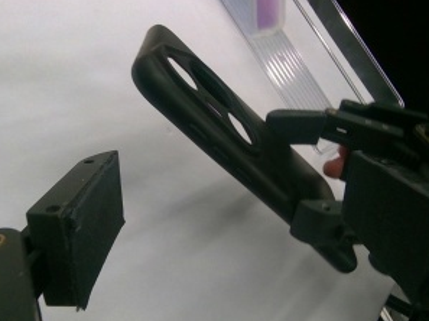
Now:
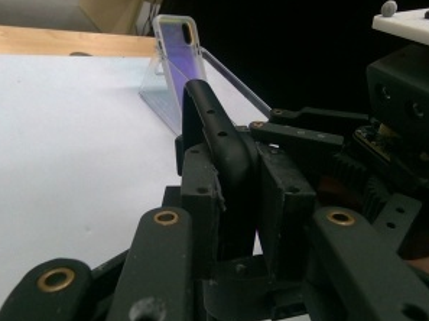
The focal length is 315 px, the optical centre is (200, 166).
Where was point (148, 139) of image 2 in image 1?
[219, 40]
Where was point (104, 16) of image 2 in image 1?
out of view
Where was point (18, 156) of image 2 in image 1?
[96, 39]
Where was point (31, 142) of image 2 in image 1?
[107, 24]
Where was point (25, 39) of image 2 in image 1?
out of view
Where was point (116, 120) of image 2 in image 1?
[188, 12]
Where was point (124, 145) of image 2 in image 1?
[198, 43]
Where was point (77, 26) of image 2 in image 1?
out of view
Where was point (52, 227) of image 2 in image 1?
[137, 124]
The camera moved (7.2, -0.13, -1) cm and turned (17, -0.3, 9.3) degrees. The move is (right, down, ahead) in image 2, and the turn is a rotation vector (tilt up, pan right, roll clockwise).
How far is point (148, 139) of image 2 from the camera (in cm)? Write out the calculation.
In image 1: (219, 40)
Lens distortion: small
Without the rotation = (219, 40) rotated by (-17, 0.3, -9.3) degrees = (207, 138)
Disparity in x = 207 - 148 = 59 px
Pixels from centre = 207 - 200 = 7 px
Depth = (focal length * move right - pixels from centre * move ahead) / disparity = (315 * 7.2 - 7 * (-1)) / 59 = (2268 - (-7)) / 59 = 2275 / 59 = 38.6 cm
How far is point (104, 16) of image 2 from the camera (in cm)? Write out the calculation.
In image 1: out of view, so can't triangulate
Depth ≈ 208.5 cm
